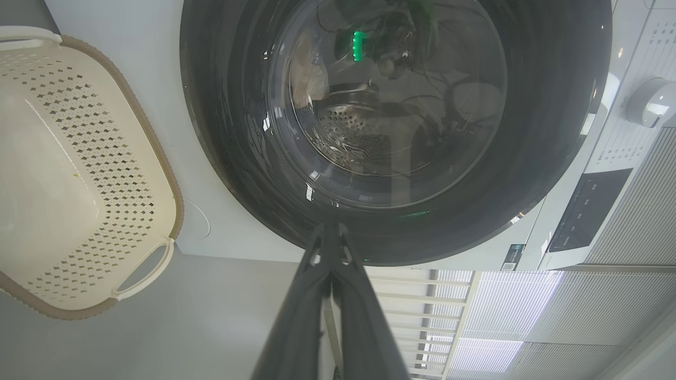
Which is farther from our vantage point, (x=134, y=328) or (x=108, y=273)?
(x=134, y=328)

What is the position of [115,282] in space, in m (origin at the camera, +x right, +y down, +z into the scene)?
(-0.283, 0.127, 0.323)

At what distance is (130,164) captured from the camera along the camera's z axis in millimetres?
386

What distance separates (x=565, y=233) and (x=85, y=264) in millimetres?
695

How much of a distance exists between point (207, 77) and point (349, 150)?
0.648ft

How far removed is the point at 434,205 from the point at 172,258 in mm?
537

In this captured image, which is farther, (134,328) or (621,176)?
(134,328)

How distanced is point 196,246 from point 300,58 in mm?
429

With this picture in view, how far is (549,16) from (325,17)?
0.220 m

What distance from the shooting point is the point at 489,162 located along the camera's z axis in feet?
1.049

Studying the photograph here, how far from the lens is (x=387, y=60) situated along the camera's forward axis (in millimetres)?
298

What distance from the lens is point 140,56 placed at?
33.7 centimetres

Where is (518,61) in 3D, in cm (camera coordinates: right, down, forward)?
(19.0, -12.7, 26.1)

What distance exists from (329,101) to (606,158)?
1.180 ft

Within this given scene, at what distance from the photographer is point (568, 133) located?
0.259 meters

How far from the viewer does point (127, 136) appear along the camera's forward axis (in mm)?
363

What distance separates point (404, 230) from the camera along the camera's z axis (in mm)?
382

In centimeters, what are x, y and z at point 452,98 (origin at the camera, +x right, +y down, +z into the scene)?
(13.9, -10.1, 30.4)

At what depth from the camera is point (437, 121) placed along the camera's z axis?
0.319 metres

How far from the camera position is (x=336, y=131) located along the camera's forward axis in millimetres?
351

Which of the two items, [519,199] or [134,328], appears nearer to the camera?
[519,199]
